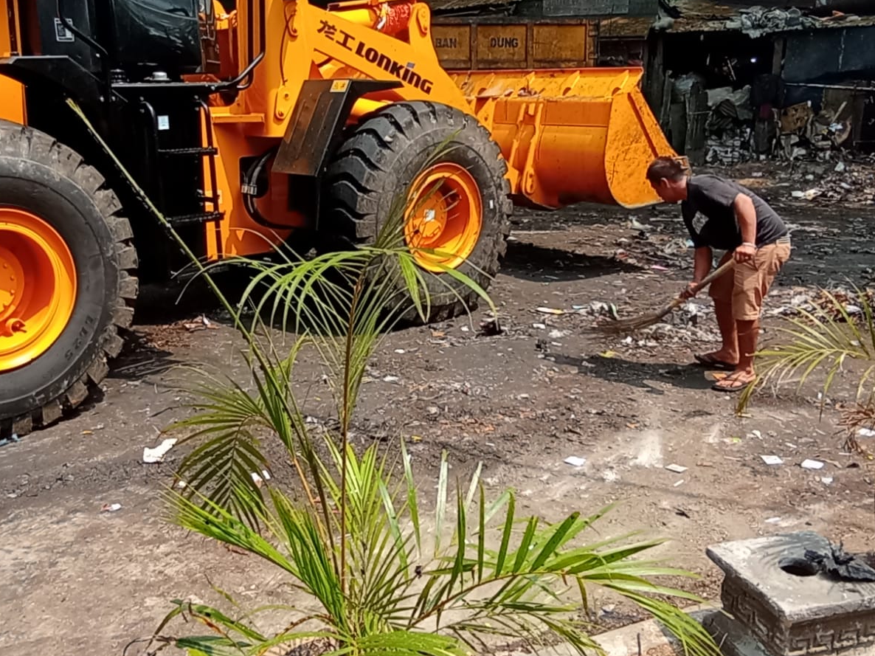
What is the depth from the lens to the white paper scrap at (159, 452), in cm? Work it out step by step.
Opposite edges: (141, 458), (176, 442)
Physical size across the line of sight ~ 17.2 cm
Size in pixels = sqrt((176 - 141)**2 + (458 - 442)**2) = 38 px
Focal length ~ 910 px
Depth = focal length * physical size / size in pixels = 910 * 17.2 / 38 = 411.9 cm
